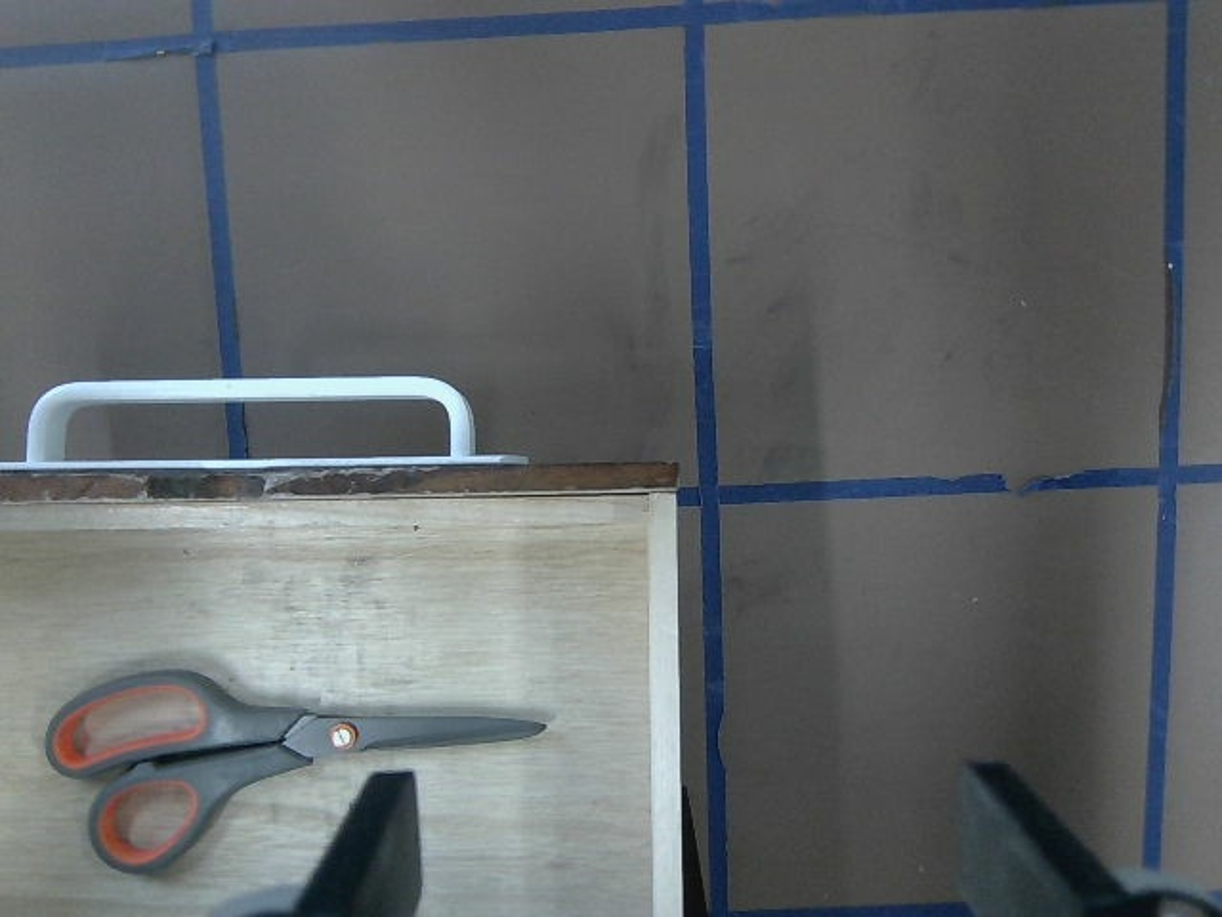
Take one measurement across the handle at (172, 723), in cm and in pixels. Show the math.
Physical span ~ 3.3 cm
Endpoints: (163, 671), (178, 752)
Apparent span = sqrt((178 - 163)**2 + (752 - 671)**2) = 82 px
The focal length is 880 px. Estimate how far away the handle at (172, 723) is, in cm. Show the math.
Depth = focal length * physical span / apparent span = 880 * 3.3 / 82 = 35.4 cm
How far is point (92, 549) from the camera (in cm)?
36.8
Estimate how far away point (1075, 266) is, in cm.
44.9
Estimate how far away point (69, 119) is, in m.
0.444
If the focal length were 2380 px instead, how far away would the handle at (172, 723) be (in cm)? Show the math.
Depth = focal length * physical span / apparent span = 2380 * 3.3 / 82 = 95.8 cm
